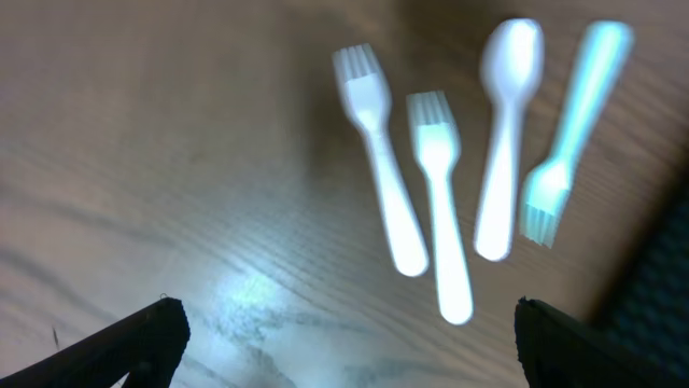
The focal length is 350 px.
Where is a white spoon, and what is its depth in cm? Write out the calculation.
Pixel: (512, 54)
Edges: (492, 260), (516, 20)
Apparent span = √((516 - 492)² + (260 - 20)²) = 241 px
True span ≈ 16.4 cm
Depth = focal length · true span / apparent span = 350 · 16.4 / 241 = 23.8 cm
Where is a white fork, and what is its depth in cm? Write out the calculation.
Pixel: (432, 122)
Edges: (428, 93), (465, 322)
Apparent span = √((465 - 428)² + (322 - 93)²) = 232 px
True span ≈ 16.3 cm
Depth = focal length · true span / apparent span = 350 · 16.3 / 232 = 24.6 cm
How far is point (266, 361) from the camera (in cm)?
24.4
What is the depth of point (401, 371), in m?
0.249
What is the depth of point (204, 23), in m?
0.228
